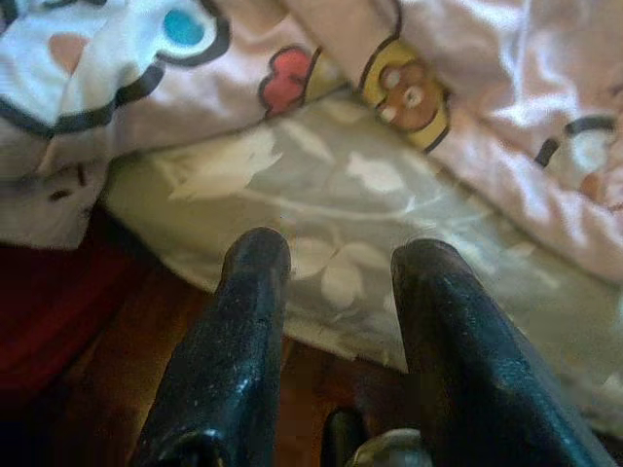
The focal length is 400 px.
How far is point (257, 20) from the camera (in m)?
0.263
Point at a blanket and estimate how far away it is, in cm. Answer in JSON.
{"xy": [504, 88], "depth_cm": 26.4}
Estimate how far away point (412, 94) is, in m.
0.272
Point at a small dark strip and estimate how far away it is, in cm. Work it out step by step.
Position in the image: (550, 146)
Edges: (539, 163), (555, 139)
Apparent size = √((555 − 539)² + (163 − 139)²) = 29 px
Real size ≈ 2.1 cm
Depth = focal length × real size / apparent size = 400 × 2.1 / 29 = 29.0 cm
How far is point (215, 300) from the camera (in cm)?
7.0
